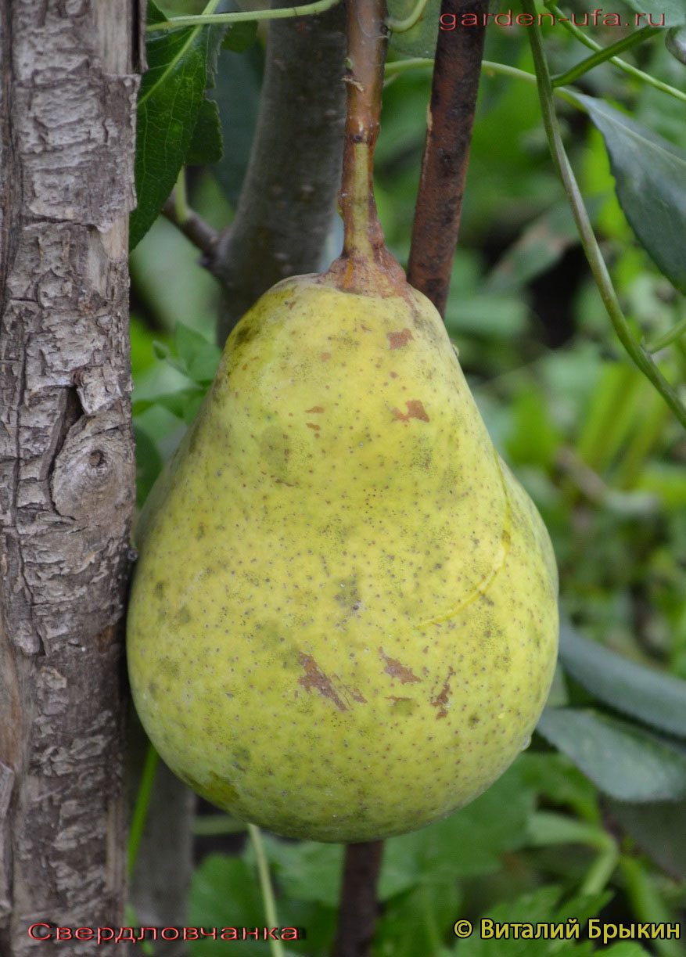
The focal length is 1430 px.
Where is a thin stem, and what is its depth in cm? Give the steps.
Position in the image: (485, 68)
Edge pixels: (386, 64), (571, 91)
Apparent size = √((571 - 386)² + (91 - 64)²) = 187 px
Actual size ≈ 3.6 cm
Distance from the camera = focal length · actual size / apparent size = 1430 · 3.6 / 187 = 27.5 cm
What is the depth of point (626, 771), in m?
0.308
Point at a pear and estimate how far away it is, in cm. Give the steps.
Position in the image: (339, 578)
Edge pixels: (339, 262), (343, 836)
Apparent size = √((343 - 339)² + (836 - 262)²) = 574 px
Actual size ≈ 9.5 cm
Distance from the camera = focal length · actual size / apparent size = 1430 · 9.5 / 574 = 23.7 cm
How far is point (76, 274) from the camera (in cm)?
23.4
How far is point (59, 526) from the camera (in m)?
0.247
